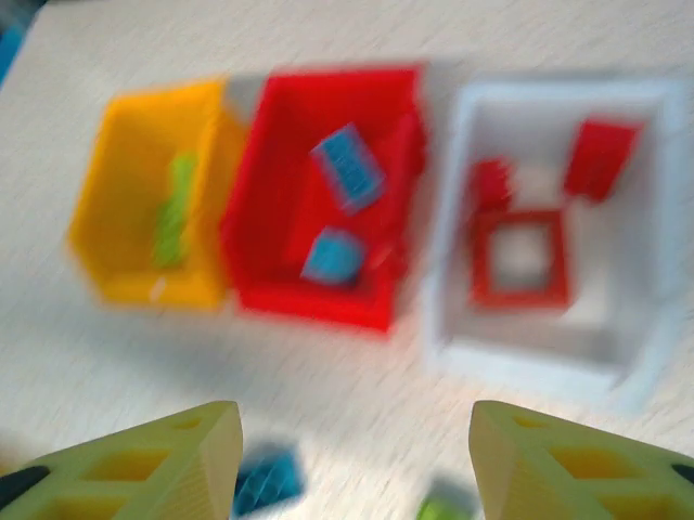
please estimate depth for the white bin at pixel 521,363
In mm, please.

238 millimeters.

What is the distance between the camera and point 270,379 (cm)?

32.7 centimeters.

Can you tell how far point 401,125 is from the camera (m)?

0.273 meters.

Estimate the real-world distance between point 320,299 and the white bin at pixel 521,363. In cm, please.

12.9 centimeters.

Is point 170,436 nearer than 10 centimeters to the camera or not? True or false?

True.

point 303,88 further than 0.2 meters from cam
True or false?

True.

